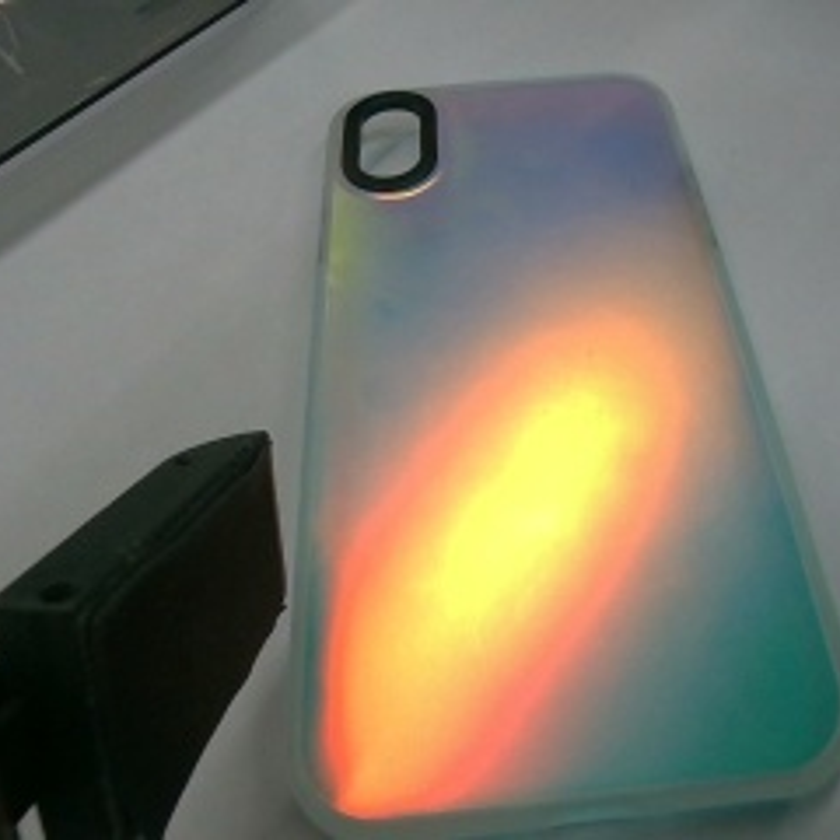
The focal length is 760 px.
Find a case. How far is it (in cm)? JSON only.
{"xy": [568, 645], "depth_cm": 10.9}
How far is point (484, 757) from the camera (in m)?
0.102
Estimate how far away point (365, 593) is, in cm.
11.4
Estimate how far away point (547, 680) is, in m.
0.107
